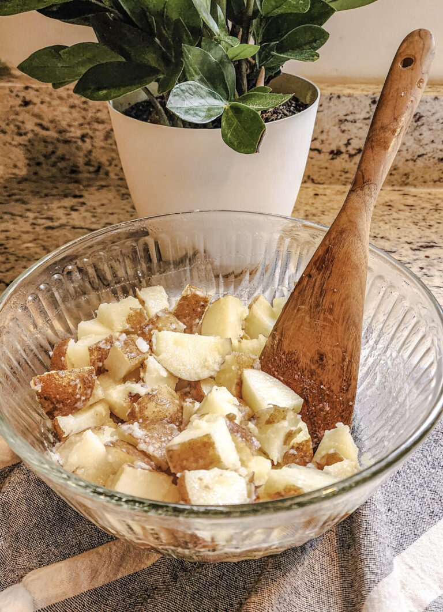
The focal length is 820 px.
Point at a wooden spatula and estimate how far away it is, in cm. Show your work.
Position in the image: (343, 262)
Opposite edges: (312, 442), (420, 29)
Size in the image = √((420 − 312)² + (442 − 29)²) = 427 px
True size ≈ 26.9 cm
Depth = focal length × true size / size in the image = 820 × 26.9 / 427 = 51.7 cm
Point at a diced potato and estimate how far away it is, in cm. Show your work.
Position in the image: (293, 482)
Opposite edges: (259, 488), (335, 479)
Size in the image = √((335 − 259)² + (488 − 479)²) = 77 px
True size ≈ 3.9 cm
Depth = focal length × true size / size in the image = 820 × 3.9 / 77 = 41.5 cm
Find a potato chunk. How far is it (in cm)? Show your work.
Position in the image: (190, 354)
Opposite edges: (153, 348), (224, 358)
Size in the image = √((224 − 153)² + (358 − 348)²) = 72 px
True size ≈ 4.5 cm
Depth = focal length × true size / size in the image = 820 × 4.5 / 72 = 51.2 cm
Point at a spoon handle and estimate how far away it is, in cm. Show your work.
Position in the image: (393, 117)
Opposite edges: (360, 205), (424, 30)
Size in the image = √((424 − 360)² + (205 − 30)²) = 186 px
True size ≈ 11.8 cm
Depth = focal length × true size / size in the image = 820 × 11.8 / 186 = 52.0 cm
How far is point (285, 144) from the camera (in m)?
0.582
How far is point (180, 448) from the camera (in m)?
0.423
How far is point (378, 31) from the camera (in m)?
0.723
